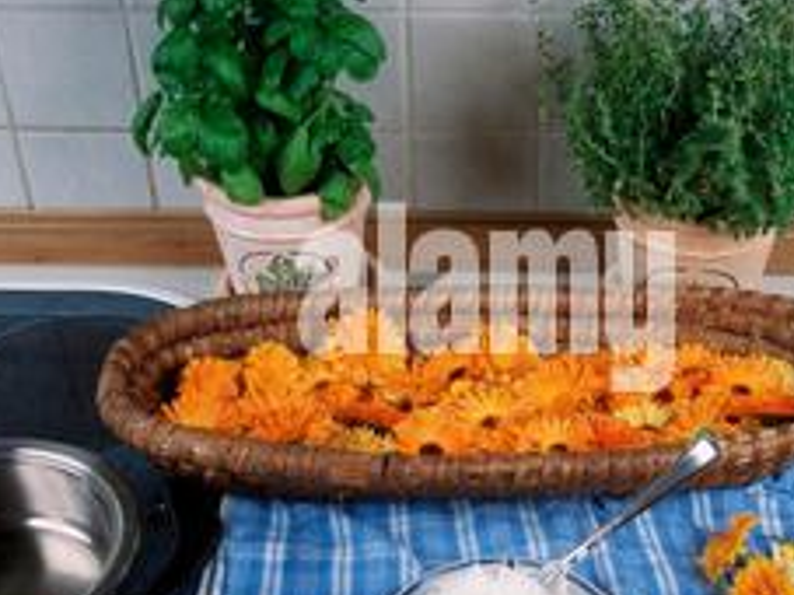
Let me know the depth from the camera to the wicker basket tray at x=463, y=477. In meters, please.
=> approximately 1.089 m
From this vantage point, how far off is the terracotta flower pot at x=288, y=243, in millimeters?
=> approximately 1214 mm
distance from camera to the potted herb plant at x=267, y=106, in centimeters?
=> approximately 116.1 cm
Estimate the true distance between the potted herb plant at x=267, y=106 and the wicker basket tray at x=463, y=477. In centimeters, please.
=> approximately 29.0 cm
